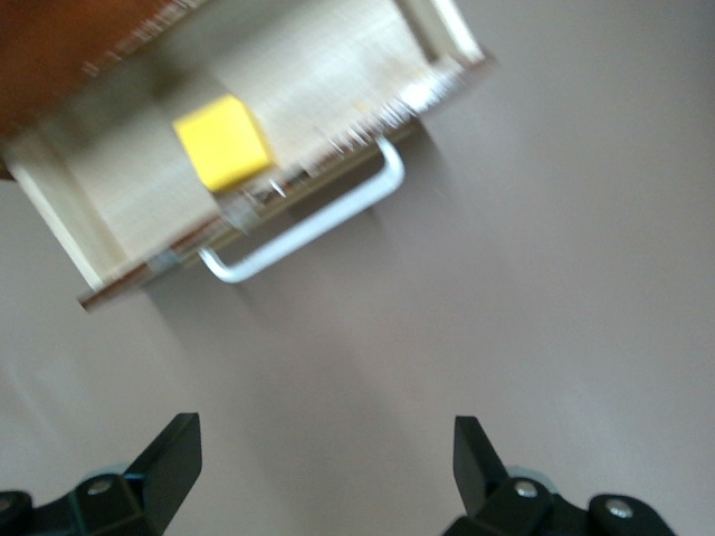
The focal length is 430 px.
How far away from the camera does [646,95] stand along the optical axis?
44.9cm

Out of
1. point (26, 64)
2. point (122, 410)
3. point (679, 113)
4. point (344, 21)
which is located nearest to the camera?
point (26, 64)

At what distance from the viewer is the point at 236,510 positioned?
50.5 centimetres

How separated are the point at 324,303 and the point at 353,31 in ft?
0.877

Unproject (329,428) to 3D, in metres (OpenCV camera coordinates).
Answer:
(-0.036, 0.181, 0.492)

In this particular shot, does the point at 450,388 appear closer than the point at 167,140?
No

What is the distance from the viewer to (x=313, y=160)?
0.955ft

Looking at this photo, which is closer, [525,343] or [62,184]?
[62,184]

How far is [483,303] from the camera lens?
474 millimetres

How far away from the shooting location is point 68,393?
49.8 centimetres

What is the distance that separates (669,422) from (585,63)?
405mm

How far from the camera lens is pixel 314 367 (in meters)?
0.486

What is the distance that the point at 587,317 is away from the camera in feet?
1.548

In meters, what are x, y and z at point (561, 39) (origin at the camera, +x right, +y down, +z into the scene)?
(0.210, -0.240, 0.446)

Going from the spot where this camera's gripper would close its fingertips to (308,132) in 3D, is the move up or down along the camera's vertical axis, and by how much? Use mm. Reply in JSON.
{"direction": "up", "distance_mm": 170}

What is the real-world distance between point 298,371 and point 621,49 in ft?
1.595

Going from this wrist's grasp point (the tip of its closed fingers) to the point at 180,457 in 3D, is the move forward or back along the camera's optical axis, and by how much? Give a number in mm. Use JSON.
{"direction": "back", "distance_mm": 31}

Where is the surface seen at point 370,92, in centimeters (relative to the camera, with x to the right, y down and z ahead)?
(0.8, -14.1, 34.2)

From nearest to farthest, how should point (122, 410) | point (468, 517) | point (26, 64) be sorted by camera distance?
point (468, 517), point (26, 64), point (122, 410)

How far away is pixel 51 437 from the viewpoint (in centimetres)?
50.4

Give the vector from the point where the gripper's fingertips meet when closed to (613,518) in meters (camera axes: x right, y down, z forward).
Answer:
(0.066, -0.006, -0.071)

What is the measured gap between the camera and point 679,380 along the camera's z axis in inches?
18.69

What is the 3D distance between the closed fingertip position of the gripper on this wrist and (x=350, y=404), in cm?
33.8

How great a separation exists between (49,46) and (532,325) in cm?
47.7

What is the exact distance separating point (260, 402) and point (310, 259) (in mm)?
173

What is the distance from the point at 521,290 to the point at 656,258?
14.9cm

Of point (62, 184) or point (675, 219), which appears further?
point (675, 219)
